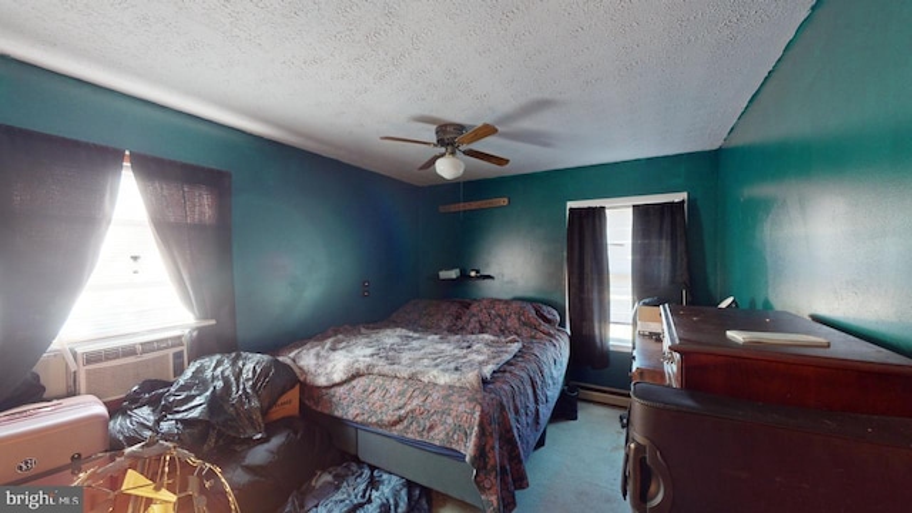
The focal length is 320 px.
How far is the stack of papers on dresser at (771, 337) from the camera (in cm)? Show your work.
Opposite edges: (725, 336), (829, 341)
Real size ~ 26.1 cm
Size in pixels = sqrt((829 - 725)**2 + (341 - 336)**2) = 104 px
Distance from the camera = focal length * real size / size in pixels = 320 * 26.1 / 104 = 80.3 cm
